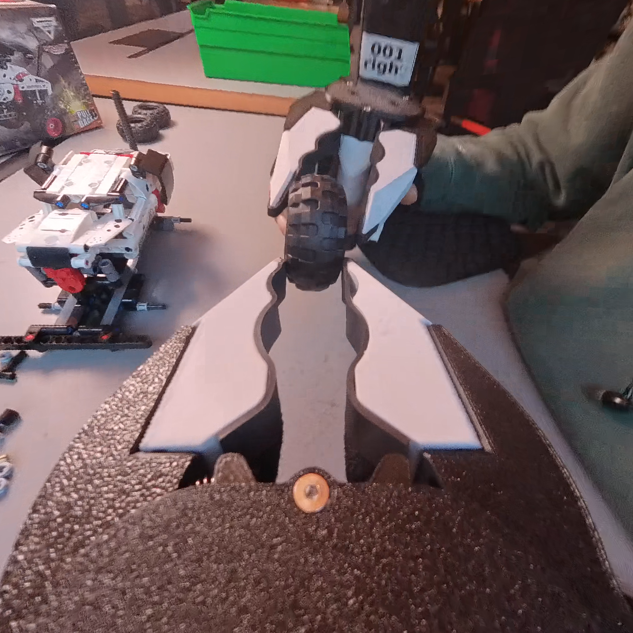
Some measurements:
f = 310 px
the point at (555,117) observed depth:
0.312 m
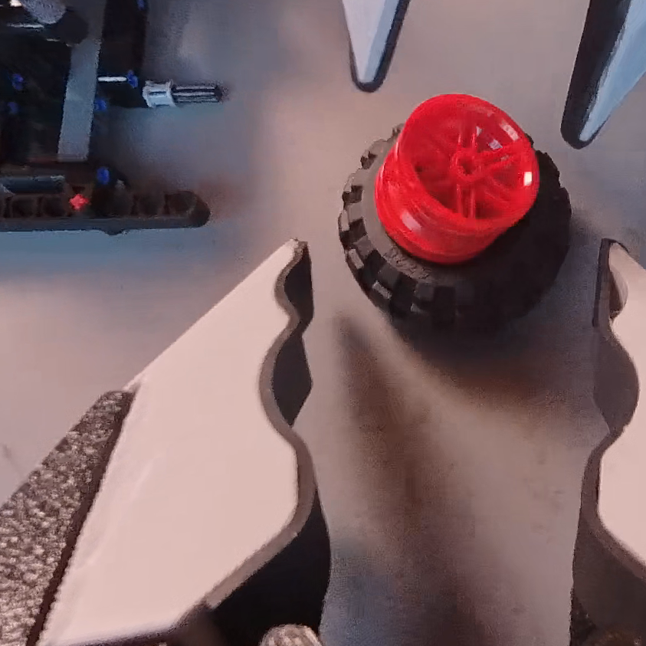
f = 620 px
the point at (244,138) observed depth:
0.188 m
